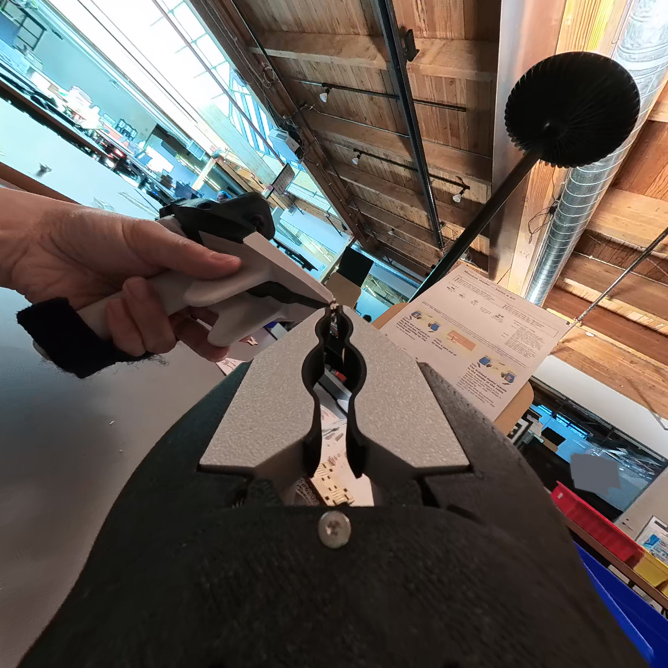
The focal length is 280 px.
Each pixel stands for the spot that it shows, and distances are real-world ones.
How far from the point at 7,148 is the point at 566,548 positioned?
3.191 ft

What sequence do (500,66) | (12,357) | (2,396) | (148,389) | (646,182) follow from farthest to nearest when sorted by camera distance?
(646,182) → (500,66) → (148,389) → (12,357) → (2,396)

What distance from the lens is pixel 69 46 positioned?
4022 mm

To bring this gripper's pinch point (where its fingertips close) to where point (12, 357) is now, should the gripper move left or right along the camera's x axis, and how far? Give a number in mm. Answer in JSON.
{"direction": "left", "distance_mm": 238}

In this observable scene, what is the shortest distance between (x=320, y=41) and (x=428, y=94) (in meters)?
1.525

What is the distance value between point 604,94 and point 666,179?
2.650 metres

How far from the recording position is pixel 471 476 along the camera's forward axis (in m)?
0.062

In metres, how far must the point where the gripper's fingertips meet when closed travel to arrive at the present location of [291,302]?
0.032

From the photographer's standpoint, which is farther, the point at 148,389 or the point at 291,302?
the point at 148,389

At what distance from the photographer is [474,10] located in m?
2.270

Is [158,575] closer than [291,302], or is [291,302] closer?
[158,575]

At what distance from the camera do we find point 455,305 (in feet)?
2.219

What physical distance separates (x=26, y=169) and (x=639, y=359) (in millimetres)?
7375

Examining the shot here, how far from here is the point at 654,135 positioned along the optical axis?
7.204ft

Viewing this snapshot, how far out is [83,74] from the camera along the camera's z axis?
420.3 centimetres

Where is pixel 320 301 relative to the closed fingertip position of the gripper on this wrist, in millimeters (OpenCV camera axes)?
(-7, -3, 3)

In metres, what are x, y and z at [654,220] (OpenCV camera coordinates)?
(2.923, -1.039, 2.555)

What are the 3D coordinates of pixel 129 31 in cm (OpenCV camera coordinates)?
(-304.9, -451.0, 417.4)

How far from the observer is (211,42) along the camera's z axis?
4.457 meters

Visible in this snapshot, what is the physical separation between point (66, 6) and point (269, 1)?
9.282ft

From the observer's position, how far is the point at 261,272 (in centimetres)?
15.9

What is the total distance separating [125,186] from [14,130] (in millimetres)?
505

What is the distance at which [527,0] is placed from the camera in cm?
126.2

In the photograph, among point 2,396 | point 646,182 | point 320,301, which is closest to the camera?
point 320,301

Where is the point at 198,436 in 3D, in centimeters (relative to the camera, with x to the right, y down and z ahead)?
(-3.4, 2.6, 7.0)

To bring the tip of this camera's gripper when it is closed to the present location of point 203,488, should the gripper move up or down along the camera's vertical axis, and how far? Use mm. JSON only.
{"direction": "down", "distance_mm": 47}

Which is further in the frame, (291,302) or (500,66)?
(500,66)
